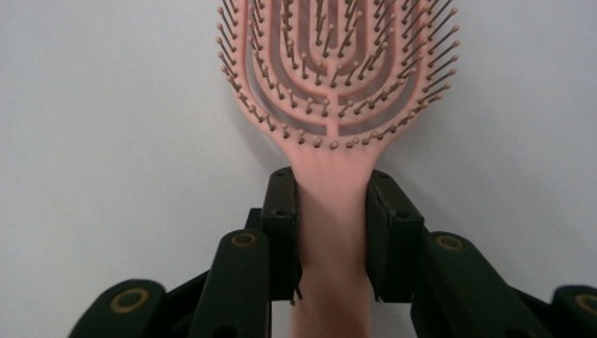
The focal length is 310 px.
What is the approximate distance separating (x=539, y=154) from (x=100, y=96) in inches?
6.72

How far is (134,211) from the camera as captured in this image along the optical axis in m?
0.118

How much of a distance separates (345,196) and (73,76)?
118 millimetres

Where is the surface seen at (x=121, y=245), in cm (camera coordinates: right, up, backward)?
(-6.8, -3.0, -11.8)

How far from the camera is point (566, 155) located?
114 mm

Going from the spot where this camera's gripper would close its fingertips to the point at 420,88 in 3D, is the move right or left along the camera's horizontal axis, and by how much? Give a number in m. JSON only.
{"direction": "right", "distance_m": 0.025}

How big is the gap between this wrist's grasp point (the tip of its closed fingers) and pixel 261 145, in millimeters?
28

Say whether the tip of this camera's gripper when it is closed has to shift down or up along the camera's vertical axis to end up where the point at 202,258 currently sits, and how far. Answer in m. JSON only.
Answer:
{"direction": "down", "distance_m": 0.028}

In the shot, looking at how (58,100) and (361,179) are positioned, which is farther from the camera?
(58,100)

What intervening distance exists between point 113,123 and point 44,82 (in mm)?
33

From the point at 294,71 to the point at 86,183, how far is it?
0.313ft

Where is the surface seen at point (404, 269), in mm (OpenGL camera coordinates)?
(24, -23, -70)

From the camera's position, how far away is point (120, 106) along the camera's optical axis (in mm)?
120

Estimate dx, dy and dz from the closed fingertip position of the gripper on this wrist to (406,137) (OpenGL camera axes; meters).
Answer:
(0.032, 0.019, -0.004)

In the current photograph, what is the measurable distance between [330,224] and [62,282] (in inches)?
4.40

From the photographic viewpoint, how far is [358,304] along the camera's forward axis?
0.081m

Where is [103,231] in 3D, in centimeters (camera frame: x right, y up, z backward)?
(-7.6, -2.5, -11.9)

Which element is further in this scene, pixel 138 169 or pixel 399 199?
pixel 138 169

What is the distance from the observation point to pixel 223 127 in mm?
118

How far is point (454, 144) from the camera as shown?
0.378ft

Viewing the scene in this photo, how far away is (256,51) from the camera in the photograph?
8.3cm

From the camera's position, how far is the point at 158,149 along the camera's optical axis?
0.389ft

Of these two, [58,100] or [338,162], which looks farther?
[58,100]

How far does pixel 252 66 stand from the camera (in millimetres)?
86

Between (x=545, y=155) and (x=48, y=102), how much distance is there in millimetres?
194
